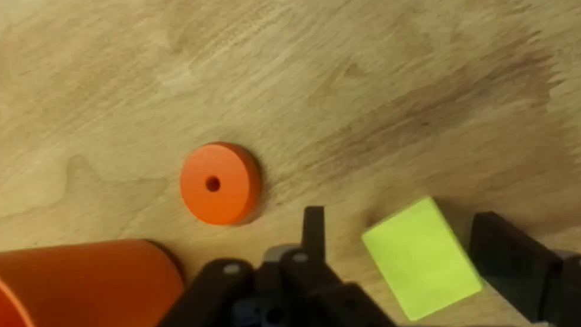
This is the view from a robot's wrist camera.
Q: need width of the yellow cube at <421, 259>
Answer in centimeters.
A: 2.9cm
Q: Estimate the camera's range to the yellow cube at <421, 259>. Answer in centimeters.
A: 15.2cm
